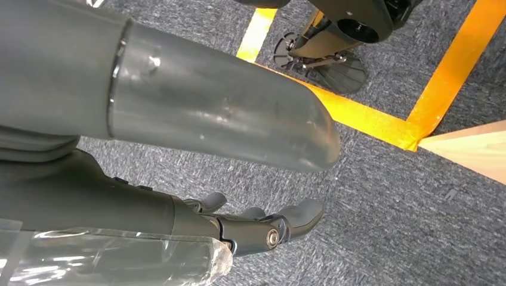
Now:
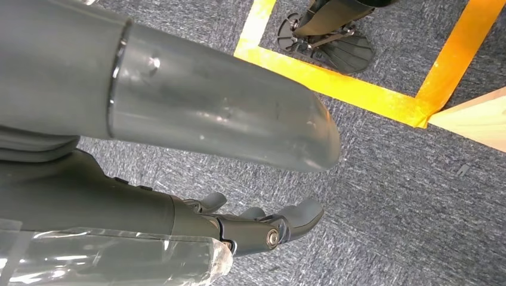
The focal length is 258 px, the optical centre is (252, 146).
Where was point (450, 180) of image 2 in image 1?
[438, 204]
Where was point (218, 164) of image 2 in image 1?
[210, 177]
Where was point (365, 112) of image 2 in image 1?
[357, 133]
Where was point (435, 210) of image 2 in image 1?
[423, 232]
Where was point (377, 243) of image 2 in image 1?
[365, 264]
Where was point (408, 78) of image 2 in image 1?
[400, 101]
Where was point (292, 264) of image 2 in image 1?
[281, 281]
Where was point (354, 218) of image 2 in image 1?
[343, 238]
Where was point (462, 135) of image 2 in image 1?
[450, 160]
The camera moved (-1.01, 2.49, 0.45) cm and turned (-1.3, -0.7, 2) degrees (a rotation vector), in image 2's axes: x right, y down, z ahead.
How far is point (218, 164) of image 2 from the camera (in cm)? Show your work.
Same point in image 1: (210, 177)
Lens distortion: small
With the camera's turn undone = (210, 177) rotated by (1.3, 0.7, -2) degrees = (214, 172)
Parallax in y = 172 - 164 = 8 px, too small to triangulate
Depth ~ 74.2 cm
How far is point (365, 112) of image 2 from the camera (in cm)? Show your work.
Same point in image 1: (357, 133)
Lens distortion: small
With the camera's turn undone = (357, 133) rotated by (1.3, 0.7, -2) degrees = (360, 123)
Parallax in y = 123 - 112 = 11 px
Pixels from centre = 123 - 146 = -23 px
Depth = (focal length * move down - pixels from centre * move ahead) / parallax = (258 * 2.49 - (-23) * 0.45) / 11 = (642.42 - (-10.35)) / 11 = 652.77 / 11 = 59.3 cm
